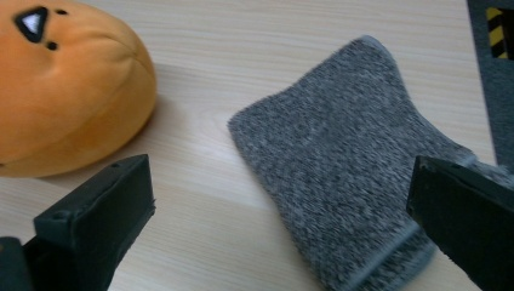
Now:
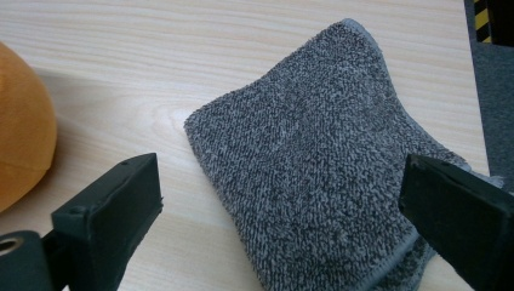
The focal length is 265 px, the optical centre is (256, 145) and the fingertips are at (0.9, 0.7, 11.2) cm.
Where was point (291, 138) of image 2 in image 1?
[319, 134]
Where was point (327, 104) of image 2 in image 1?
[351, 105]
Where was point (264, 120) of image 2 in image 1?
[296, 119]
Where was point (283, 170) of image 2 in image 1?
[313, 159]
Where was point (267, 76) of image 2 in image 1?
[297, 84]
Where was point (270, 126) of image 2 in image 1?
[302, 124]
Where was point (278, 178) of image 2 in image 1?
[310, 165]
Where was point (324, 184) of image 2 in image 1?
[350, 168]
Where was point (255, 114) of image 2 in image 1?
[288, 114]
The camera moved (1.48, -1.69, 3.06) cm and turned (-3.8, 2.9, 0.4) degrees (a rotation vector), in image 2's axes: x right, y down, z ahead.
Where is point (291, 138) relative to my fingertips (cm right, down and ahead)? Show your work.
In image 1: (319, 134)
Lens distortion: small
With the camera's turn undone = (319, 134) rotated by (3.8, -2.9, -0.4) degrees = (305, 116)
Shift in y = 116 − 138 = -22 px
Pixels from centre = 116 − 145 = -29 px
Depth = (focal length × move down − pixels from centre × move ahead) / shift = (265 × (-1.69) − (-29) × 3.06) / (-22) = (-447.85 − (-88.74)) / (-22) = -359.11 / (-22) = 16.3 cm
Right of the camera = (x − centre x) × depth / focal length = (291 − 256) × 16.3 / 265 = 2.2 cm
Down from the camera = (y − centre y) × depth / focal length = (138 − 145) × 16.3 / 265 = -0.4 cm
Offset = (right, down, depth) − fingertips = (2.2, -0.4, 16.3) − (0.9, 0.7, 11.2) = (1.3, -1.1, 5.1) cm
Between the fingers? no
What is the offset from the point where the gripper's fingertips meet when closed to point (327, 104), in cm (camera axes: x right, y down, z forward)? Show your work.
In image 1: (351, 105)
Lens distortion: small
With the camera's turn undone = (351, 105) rotated by (3.8, -2.9, -0.4) degrees = (337, 87)
Shift in y = 87 − 104 = -17 px
Pixels from centre = 87 − 145 = -58 px
Depth = (focal length × move down − pixels from centre × move ahead) / shift = (265 × (-1.69) − (-58) × 3.06) / (-17) = (-447.85 − (-177.48)) / (-17) = -270.37 / (-17) = 15.9 cm
Right of the camera = (x − centre x) × depth / focal length = (327 − 256) × 15.9 / 265 = 4.3 cm
Down from the camera = (y − centre y) × depth / focal length = (104 − 145) × 15.9 / 265 = -2.5 cm
Offset = (right, down, depth) − fingertips = (4.3, -2.5, 15.9) − (0.9, 0.7, 11.2) = (3.4, -3.2, 4.7) cm
Between the fingers? no
